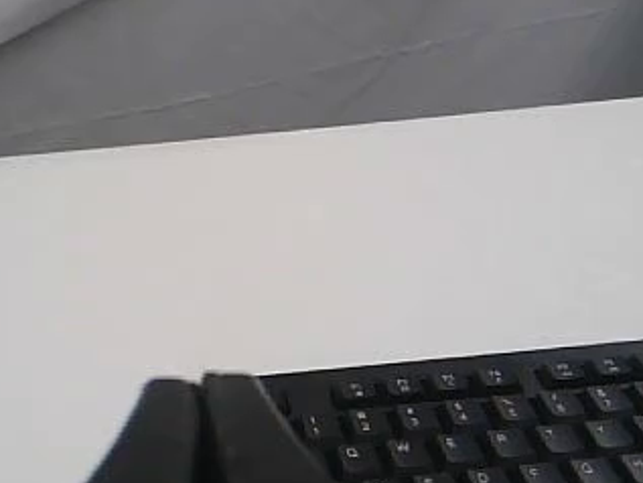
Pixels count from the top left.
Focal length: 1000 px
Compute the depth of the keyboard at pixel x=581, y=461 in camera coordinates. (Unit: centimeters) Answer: 36.5
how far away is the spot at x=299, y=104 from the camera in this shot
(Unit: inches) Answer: 41.0
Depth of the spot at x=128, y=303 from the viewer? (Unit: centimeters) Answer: 48.9
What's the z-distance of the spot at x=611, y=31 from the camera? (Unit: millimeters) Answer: 1087
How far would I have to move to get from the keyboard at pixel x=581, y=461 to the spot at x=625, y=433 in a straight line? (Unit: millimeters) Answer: 24
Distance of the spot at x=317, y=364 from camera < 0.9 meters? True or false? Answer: True.
